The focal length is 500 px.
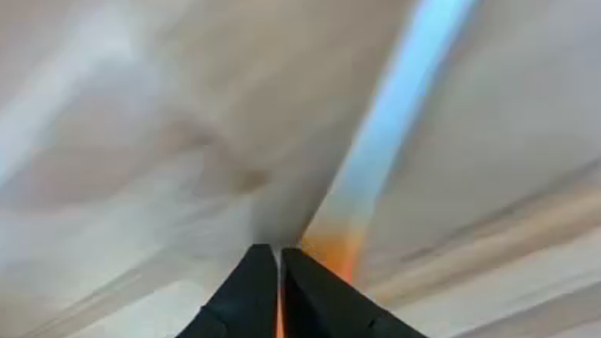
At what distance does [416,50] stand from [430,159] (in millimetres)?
25

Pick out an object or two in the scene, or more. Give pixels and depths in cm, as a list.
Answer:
- thin utensil (412,68): 8.3 cm

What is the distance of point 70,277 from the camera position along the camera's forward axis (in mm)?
109

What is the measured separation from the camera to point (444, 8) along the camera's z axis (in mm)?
76

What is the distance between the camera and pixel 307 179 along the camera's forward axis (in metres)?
0.10

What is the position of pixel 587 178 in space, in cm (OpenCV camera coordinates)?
(5.7, 0.2, 10.7)

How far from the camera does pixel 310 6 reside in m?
0.07

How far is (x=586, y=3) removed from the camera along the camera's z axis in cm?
7.9

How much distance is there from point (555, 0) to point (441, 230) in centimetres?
5.3

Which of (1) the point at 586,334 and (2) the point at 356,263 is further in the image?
(1) the point at 586,334

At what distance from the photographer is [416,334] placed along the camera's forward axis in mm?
70

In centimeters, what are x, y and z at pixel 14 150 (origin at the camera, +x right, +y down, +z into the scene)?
(-5.0, -0.3, 8.2)

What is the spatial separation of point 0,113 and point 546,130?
0.312 feet

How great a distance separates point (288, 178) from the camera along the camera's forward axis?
0.10 meters

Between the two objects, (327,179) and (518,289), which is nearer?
(327,179)

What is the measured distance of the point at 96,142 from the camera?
83 millimetres

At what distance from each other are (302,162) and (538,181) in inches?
1.91

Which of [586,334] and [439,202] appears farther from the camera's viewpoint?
[586,334]
